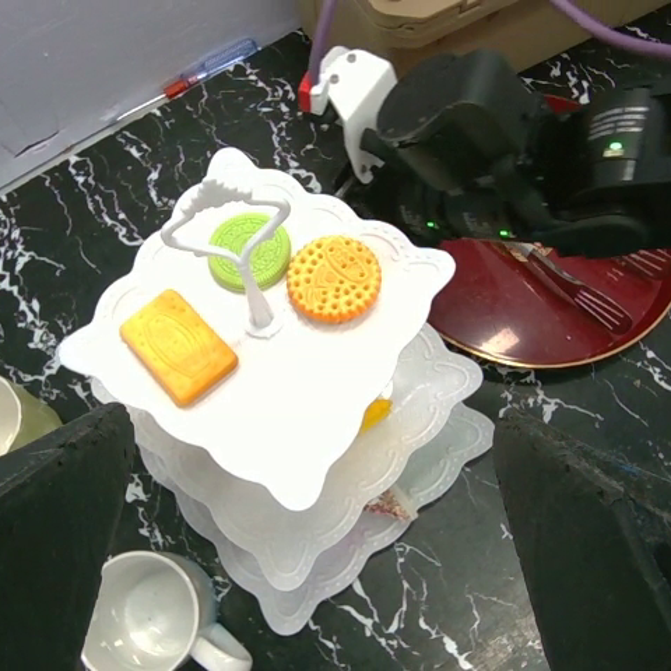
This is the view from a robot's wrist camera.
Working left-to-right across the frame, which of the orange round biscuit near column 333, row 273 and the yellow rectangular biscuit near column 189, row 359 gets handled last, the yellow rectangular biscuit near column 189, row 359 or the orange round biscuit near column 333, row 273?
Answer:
the orange round biscuit
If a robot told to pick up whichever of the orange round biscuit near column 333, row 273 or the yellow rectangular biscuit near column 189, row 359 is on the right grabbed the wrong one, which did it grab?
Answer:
the yellow rectangular biscuit
